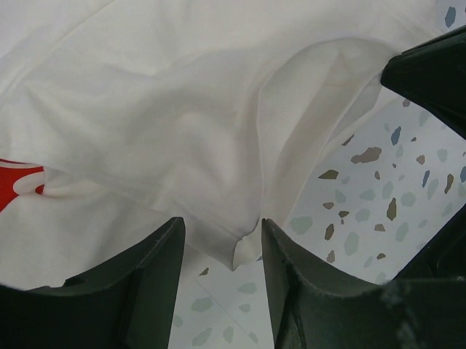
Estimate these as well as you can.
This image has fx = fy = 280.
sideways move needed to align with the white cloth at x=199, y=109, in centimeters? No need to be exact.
left by 1 centimeter
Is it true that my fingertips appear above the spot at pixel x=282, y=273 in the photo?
yes
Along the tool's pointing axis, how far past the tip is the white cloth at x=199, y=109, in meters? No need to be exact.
about 0.05 meters
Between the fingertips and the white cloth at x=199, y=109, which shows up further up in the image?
the white cloth at x=199, y=109
